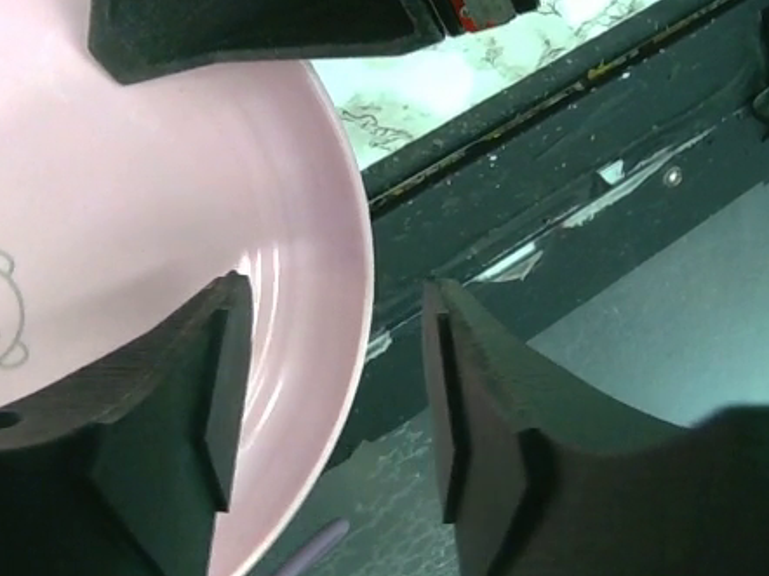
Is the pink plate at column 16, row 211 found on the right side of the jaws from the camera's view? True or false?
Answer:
false
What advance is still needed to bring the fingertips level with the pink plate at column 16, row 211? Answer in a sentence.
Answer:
Along the gripper's pointing direction, the pink plate at column 16, row 211 lies ahead of the fingertips by 1.7cm.
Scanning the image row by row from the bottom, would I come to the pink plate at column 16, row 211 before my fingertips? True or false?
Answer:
False.
